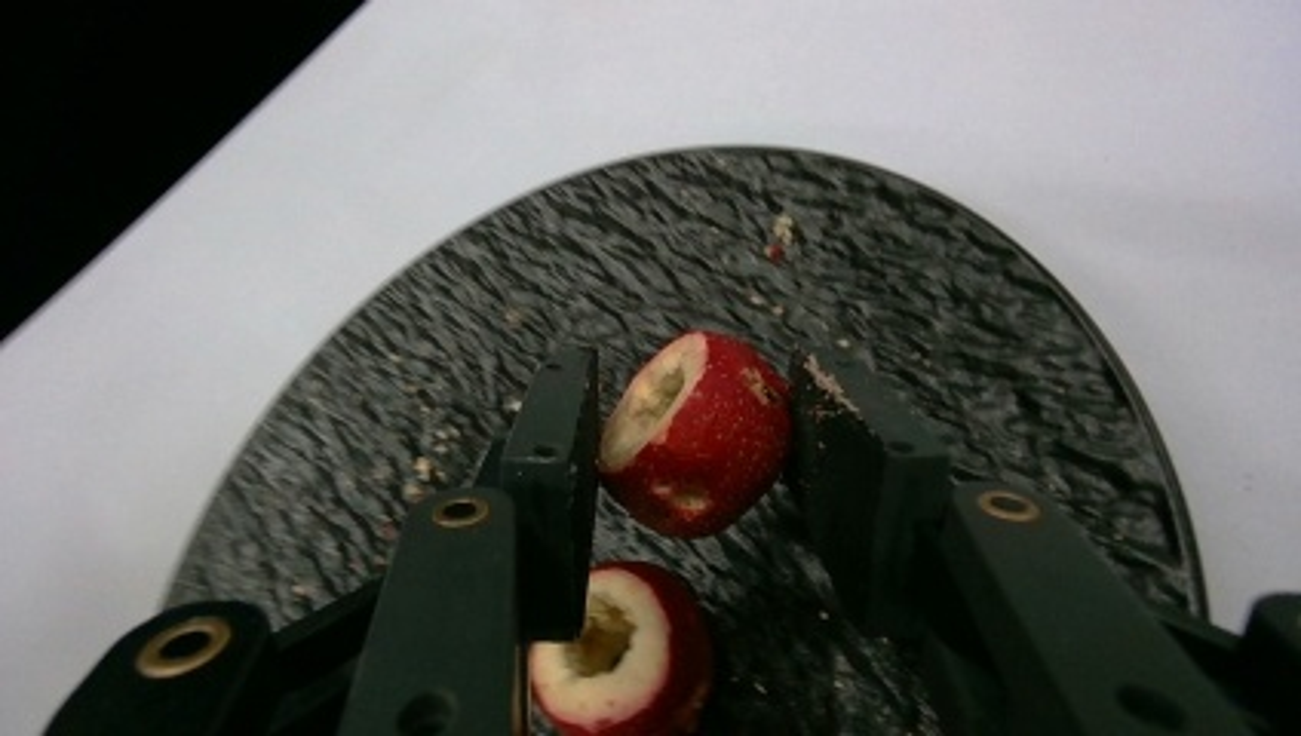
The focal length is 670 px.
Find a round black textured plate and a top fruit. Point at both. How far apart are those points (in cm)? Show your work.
Round black textured plate: pixel (621, 259), depth ≈ 17.8 cm
Top fruit: pixel (698, 424), depth ≈ 9.2 cm
Offset in the image plane ≈ 3.9 cm
Depth offset = 17.8 - 9.2 = 8.6 cm
Total distance = sqrt(offset in the image plane^2 + depth offset^2) = sqrt(3.9^2 + 8.6^2) = 9.4 cm
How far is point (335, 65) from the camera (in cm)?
42.7
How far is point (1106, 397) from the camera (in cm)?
10.1
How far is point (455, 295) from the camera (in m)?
0.193
